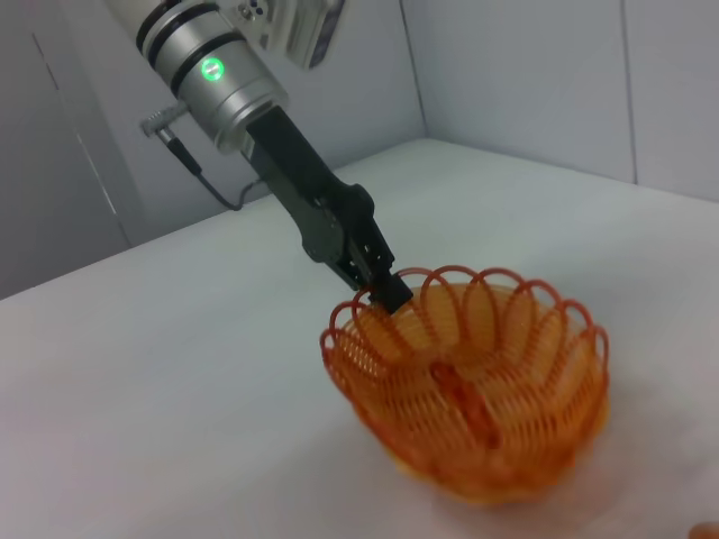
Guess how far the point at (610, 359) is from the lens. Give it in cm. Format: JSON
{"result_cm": 41.6}
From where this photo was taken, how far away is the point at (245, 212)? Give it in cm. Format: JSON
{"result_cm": 90.4}
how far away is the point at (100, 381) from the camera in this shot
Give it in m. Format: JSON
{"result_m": 0.574}
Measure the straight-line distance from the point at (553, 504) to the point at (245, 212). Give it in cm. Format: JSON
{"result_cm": 65.5}
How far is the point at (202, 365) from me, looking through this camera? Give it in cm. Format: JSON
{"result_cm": 55.3}
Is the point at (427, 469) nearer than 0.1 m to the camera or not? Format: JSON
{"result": false}
